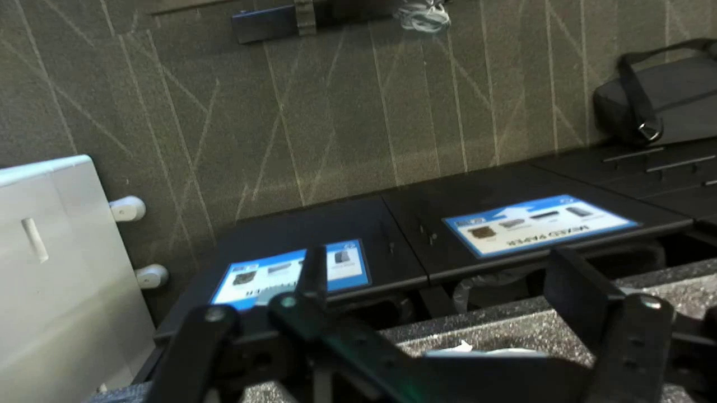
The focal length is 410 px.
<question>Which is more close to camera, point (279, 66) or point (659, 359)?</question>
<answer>point (659, 359)</answer>
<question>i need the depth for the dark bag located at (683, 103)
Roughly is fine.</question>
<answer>110 cm</answer>
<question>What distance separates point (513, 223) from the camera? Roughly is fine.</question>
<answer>81 cm</answer>
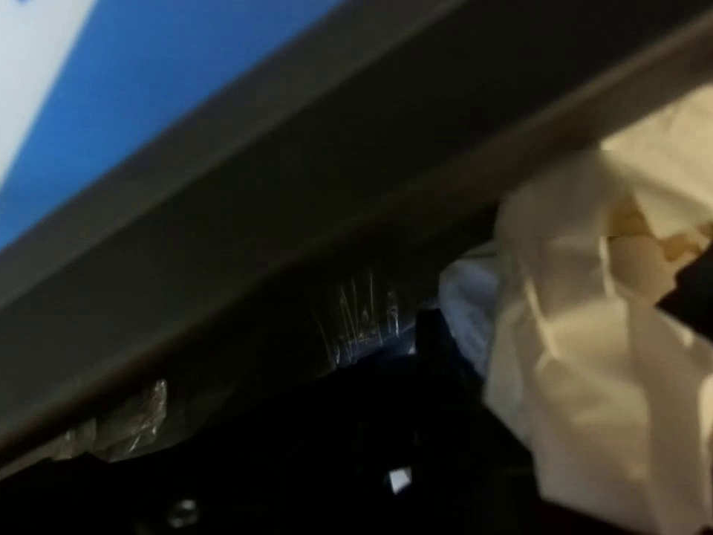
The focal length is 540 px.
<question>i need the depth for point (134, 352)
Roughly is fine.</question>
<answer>7 cm</answer>
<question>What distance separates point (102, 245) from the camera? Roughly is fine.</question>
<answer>7 cm</answer>
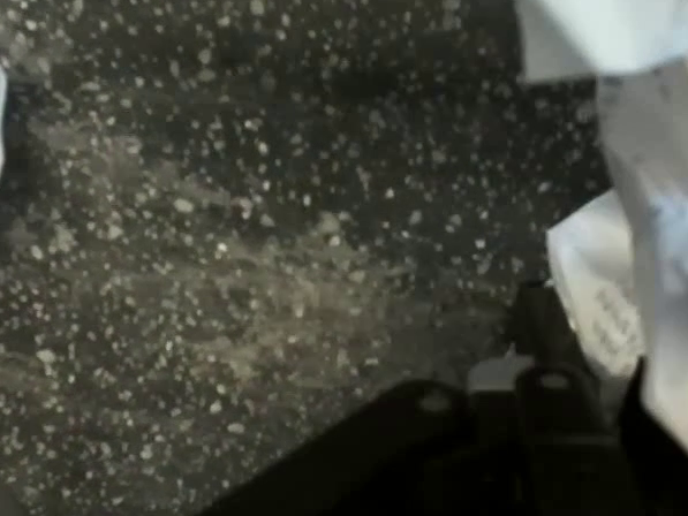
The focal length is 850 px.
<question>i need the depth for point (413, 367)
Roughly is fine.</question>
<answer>18 cm</answer>
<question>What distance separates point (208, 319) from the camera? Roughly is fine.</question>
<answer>19 cm</answer>
